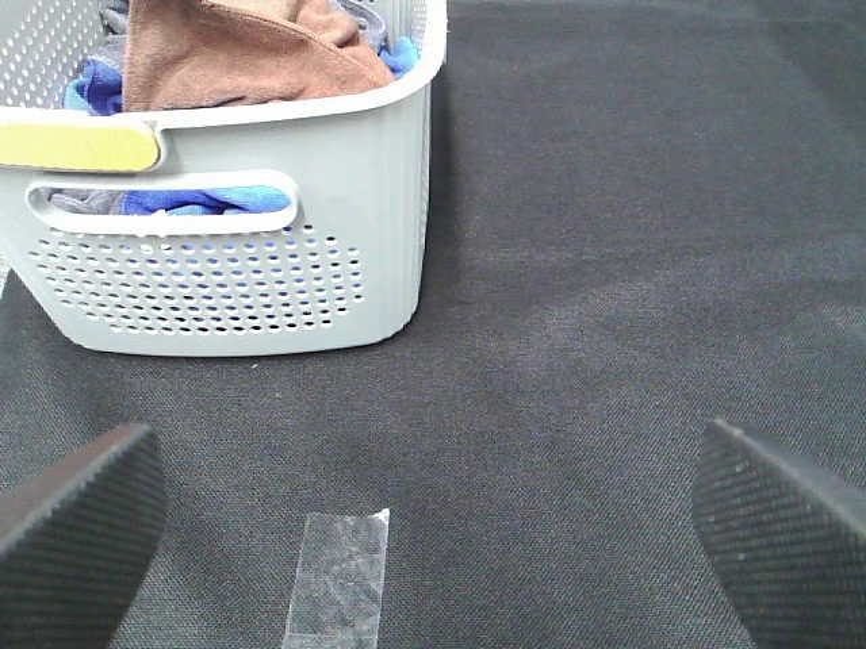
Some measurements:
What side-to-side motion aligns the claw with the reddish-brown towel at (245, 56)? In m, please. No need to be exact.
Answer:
It comes to 0.12 m to the left.
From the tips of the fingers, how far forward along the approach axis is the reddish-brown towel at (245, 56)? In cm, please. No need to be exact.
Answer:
About 40 cm.
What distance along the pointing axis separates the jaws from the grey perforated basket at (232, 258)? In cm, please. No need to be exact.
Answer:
The grey perforated basket at (232, 258): 22 cm.
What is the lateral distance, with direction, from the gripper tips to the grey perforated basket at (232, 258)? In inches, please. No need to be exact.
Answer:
4 in to the left.
